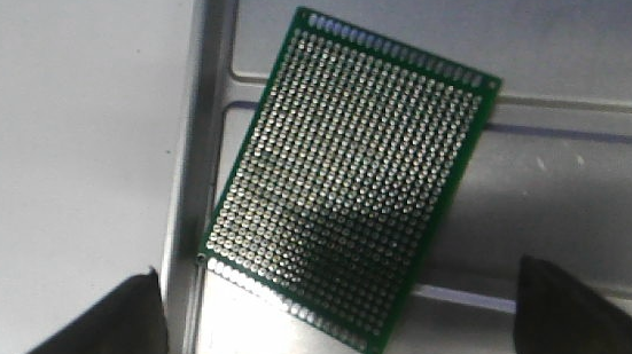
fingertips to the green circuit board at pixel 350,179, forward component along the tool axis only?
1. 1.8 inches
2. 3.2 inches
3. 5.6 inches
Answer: 1. 1.8 inches
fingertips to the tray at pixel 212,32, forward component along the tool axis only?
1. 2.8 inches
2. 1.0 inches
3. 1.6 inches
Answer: 1. 2.8 inches
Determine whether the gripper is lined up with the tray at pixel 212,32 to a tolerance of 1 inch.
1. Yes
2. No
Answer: 2. No
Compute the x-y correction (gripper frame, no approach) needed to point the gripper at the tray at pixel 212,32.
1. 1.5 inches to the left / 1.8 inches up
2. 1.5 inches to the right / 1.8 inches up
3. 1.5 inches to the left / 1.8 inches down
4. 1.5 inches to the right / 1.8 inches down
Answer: 1. 1.5 inches to the left / 1.8 inches up
